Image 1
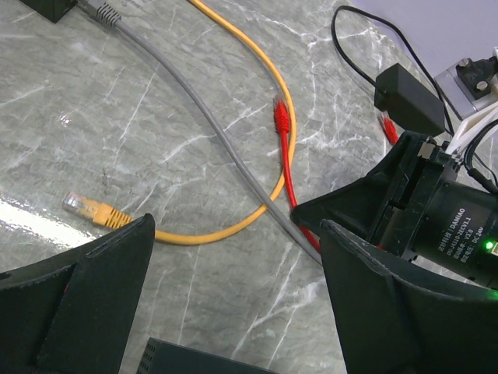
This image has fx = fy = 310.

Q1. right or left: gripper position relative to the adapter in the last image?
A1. left

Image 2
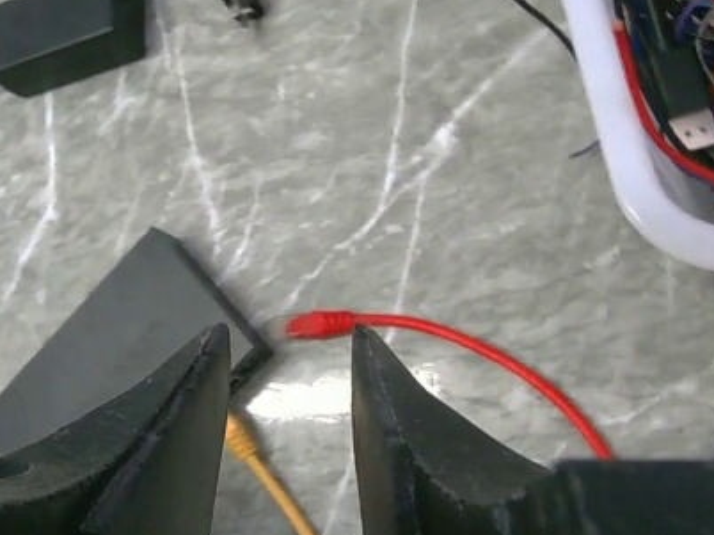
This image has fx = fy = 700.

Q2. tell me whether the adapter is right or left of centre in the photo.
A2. left

